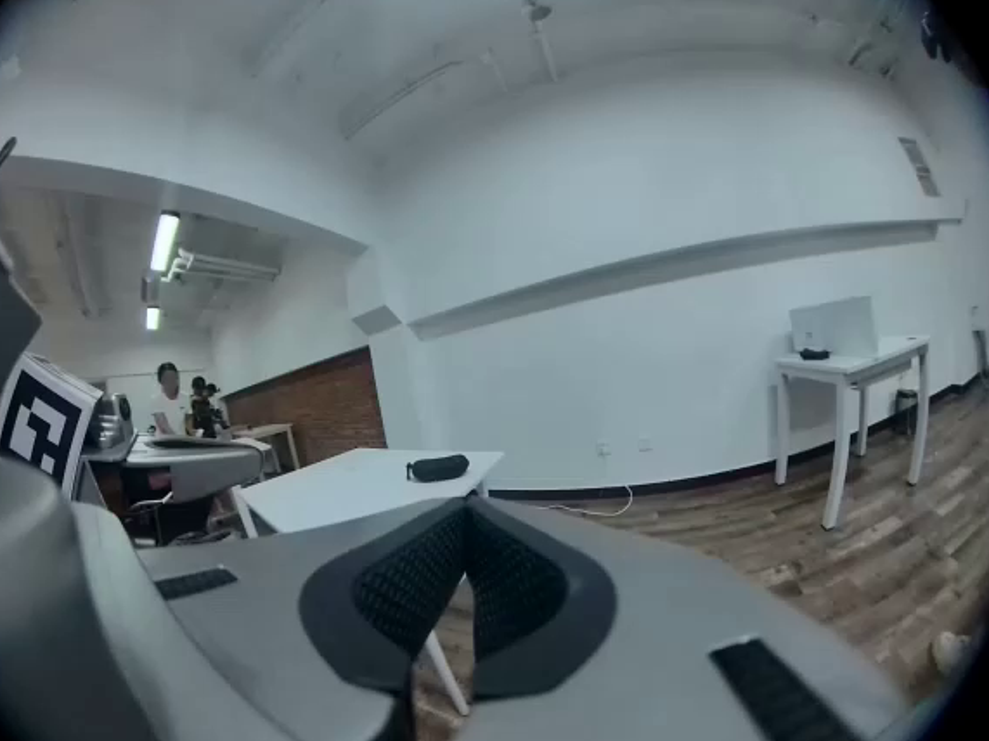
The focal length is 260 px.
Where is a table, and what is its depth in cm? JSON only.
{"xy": [335, 485], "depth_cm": 69.4}
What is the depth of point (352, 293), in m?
1.772
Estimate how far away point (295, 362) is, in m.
2.408
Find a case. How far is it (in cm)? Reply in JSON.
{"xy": [439, 471], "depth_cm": 67.0}
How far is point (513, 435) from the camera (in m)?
1.675
